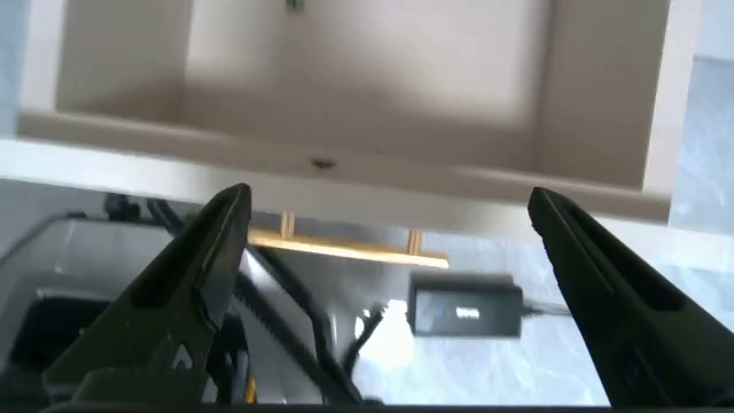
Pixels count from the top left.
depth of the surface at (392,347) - 0.667 metres
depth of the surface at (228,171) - 0.195 metres
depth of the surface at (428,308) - 0.639 metres
